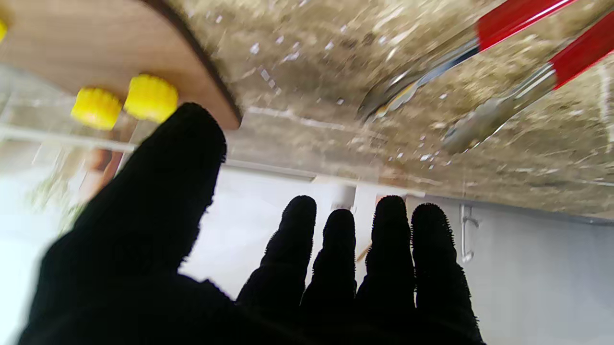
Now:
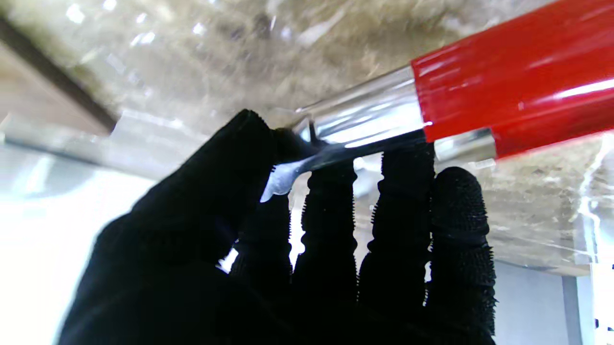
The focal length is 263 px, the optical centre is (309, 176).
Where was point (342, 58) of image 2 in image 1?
[415, 49]
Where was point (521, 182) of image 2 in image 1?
[553, 119]
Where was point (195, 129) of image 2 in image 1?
[300, 115]
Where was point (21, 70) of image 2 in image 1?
[204, 88]
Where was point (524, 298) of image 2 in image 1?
[591, 252]
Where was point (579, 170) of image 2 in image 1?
[594, 101]
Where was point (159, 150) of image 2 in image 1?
[262, 138]
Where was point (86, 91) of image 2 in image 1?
[233, 98]
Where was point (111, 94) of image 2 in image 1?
[249, 97]
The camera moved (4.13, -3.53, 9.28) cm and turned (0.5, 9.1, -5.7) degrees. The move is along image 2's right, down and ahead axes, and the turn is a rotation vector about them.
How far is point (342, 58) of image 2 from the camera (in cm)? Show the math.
Match in image 1: (415, 49)
Lens distortion: small
Corrected for the turn = (415, 49) rotated by (-0.5, -9.1, 5.7) degrees = (380, 67)
Disparity in x = 380 - 342 = 38 px
Pixels from centre = 380 - 309 = 71 px
Depth = (focal length * move right - pixels from centre * move ahead) / disparity = (263 * 4.13 - 71 * 9.28) / 38 = (1086.19 - 658.88) / 38 = 427.31 / 38 = 11.2 cm
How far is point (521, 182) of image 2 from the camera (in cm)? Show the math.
Match in image 1: (553, 119)
Lens distortion: small
Corrected for the turn = (553, 119) rotated by (-0.5, -9.1, 5.7) degrees = (488, 148)
Disparity in y = 148 - 182 = -34 px
Pixels from centre = 148 - 176 = -28 px
Depth = (focal length * move down - pixels from centre * move ahead) / disparity = (263 * (-3.53) - (-28) * 9.28) / (-34) = (-928.39 - (-259.84)) / (-34) = -668.55 / (-34) = 19.7 cm
